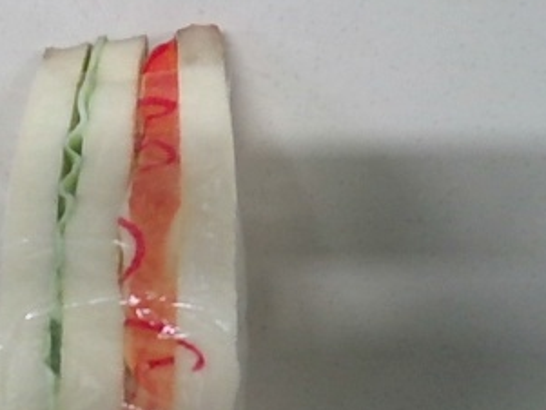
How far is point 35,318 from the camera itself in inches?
5.24

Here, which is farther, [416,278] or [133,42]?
[416,278]

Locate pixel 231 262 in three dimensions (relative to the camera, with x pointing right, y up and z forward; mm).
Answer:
(-9, -12, 145)

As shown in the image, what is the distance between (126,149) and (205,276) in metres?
0.037

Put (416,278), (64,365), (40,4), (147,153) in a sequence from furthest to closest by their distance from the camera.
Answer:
(416,278), (40,4), (147,153), (64,365)

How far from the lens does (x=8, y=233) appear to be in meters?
0.144

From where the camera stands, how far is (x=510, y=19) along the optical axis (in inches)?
7.41

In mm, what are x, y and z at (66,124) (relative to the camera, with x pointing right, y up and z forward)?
(-48, 19, 162)

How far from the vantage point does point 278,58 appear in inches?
7.34

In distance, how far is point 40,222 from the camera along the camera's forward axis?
0.146m

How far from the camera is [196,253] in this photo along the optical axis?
14.4 cm

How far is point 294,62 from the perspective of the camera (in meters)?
0.187

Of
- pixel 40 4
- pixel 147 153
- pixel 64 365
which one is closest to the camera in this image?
pixel 64 365

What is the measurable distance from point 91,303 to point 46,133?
0.048 meters

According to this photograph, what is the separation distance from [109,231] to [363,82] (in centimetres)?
8.1

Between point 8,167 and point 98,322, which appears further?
point 8,167

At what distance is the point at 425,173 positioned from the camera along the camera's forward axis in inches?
7.69

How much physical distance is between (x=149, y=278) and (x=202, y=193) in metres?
0.023

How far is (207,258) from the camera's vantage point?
0.144 meters

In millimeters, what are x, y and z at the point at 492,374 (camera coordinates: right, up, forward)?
(62, -49, 210)

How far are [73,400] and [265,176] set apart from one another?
8.8 centimetres

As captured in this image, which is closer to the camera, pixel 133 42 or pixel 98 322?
pixel 98 322

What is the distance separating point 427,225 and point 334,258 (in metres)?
0.026
